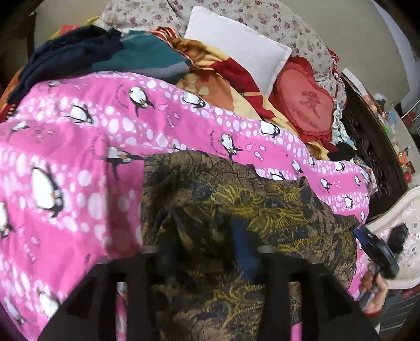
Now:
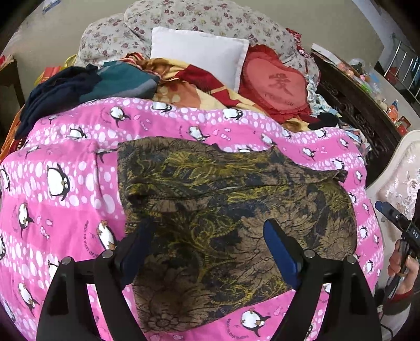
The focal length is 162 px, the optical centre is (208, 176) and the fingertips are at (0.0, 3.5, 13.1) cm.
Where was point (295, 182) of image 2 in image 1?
[327, 232]
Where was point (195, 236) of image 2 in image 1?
[233, 290]
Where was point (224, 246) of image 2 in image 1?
[256, 297]
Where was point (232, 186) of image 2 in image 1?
[281, 238]
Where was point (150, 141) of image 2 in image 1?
[191, 159]
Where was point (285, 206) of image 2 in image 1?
[315, 256]
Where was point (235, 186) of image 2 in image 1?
[283, 238]
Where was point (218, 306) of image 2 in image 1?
out of view
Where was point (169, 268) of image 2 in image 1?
[198, 320]
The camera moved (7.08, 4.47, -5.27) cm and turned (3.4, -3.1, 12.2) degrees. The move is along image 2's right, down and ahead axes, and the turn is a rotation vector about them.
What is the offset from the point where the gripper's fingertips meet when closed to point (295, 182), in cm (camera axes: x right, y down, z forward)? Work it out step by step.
Same point in image 1: (327, 232)
Lens distortion: too large to triangulate
Estimated depth ≈ 22.2 cm
Right of the camera ≈ 13.2 cm
Down from the camera ≈ 1.0 cm
Offset = (right, down, depth) − fingertips = (13.2, 1.0, 22.2) − (0.0, 3.5, 13.1) = (13.2, -2.5, 9.1) cm
Would the fingertips close on that exact spot? no
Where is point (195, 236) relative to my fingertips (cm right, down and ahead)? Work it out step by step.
Same point in image 1: (233, 290)
Lens distortion: too large to triangulate
Estimated depth ≈ 17.2 cm
Right of the camera ≈ -1.5 cm
Down from the camera ≈ 6.7 cm
Offset = (right, down, depth) − fingertips = (-1.5, 6.7, 17.2) − (0.0, 3.5, 13.1) = (-1.5, 3.2, 4.1) cm
Would the fingertips close on that exact spot? no
